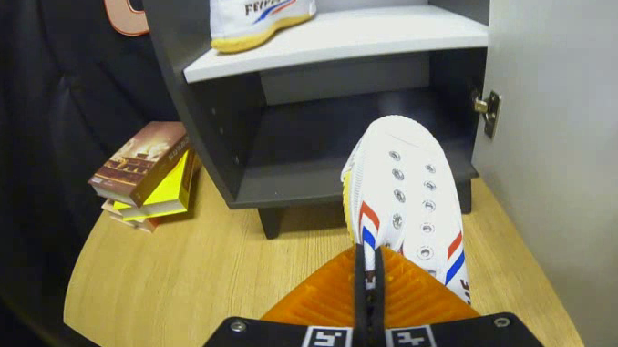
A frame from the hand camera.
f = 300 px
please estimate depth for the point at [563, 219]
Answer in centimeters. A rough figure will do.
It's 18 centimeters away.
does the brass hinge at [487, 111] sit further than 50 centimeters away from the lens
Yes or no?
No
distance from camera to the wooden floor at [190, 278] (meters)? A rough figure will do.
I'd say 0.42 meters.
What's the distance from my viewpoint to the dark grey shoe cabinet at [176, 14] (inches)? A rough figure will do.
Maybe 9 inches.
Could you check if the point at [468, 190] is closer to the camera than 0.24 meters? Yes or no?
No
